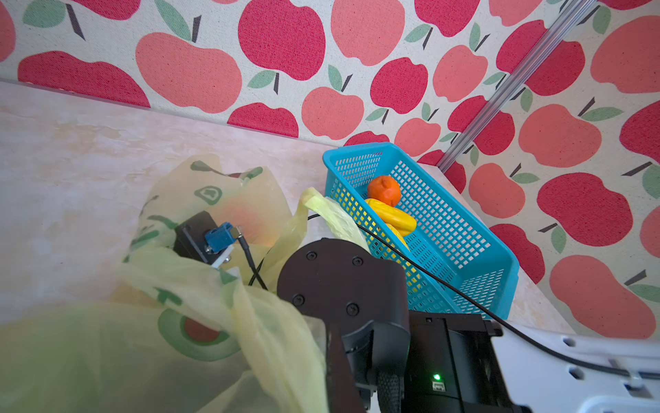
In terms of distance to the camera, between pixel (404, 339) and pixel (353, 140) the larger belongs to pixel (353, 140).
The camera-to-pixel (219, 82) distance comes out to fifty centimetres.
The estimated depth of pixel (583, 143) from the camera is fifty-nine centimetres.
